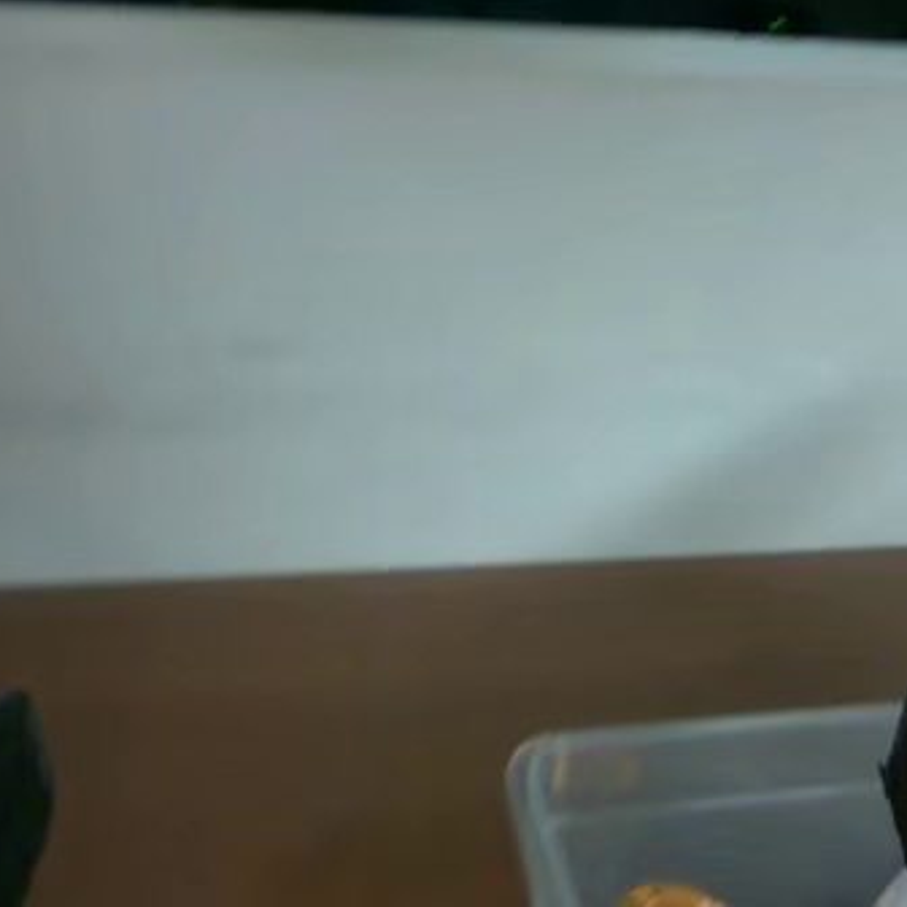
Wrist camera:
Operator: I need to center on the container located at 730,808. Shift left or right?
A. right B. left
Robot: A.
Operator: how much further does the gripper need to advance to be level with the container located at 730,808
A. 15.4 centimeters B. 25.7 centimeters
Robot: A.
